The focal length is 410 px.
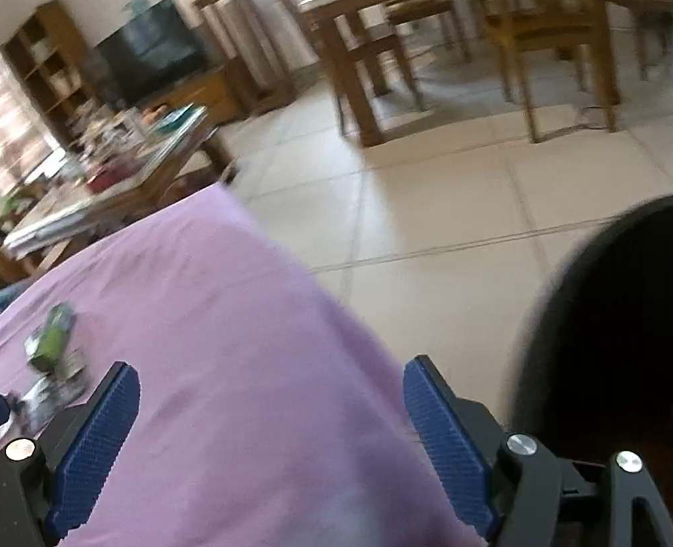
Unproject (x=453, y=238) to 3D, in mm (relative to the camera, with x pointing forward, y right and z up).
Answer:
(1317, 385, 111)

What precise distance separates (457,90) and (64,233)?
92.97 inches

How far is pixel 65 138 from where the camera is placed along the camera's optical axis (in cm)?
371.2

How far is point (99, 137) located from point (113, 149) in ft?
1.100

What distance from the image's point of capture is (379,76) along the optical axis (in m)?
2.376

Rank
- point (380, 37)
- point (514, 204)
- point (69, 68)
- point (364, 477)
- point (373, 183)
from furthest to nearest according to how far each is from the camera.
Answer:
point (69, 68) > point (380, 37) > point (373, 183) > point (514, 204) > point (364, 477)

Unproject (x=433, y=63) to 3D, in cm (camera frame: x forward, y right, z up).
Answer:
(254.7, 72.0, 143.1)

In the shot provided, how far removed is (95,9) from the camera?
9.565 feet

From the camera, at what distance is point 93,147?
2.171 m

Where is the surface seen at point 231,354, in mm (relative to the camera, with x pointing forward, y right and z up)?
(243, -63, -50)

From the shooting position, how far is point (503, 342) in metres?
0.979

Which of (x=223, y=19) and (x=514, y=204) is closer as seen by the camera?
(x=514, y=204)

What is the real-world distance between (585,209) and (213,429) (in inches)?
53.11

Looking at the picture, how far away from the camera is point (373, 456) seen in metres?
0.173

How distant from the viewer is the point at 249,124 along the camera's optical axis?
9.793 feet

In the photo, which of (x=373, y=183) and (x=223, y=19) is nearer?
(x=373, y=183)

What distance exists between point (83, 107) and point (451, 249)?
402.6 centimetres

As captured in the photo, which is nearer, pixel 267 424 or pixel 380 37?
pixel 267 424

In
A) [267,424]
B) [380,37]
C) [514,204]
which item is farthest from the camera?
[380,37]

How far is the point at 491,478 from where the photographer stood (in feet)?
0.233

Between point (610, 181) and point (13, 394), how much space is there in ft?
5.408

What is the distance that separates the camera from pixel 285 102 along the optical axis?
9.871ft

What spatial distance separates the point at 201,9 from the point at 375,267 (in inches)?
103.34
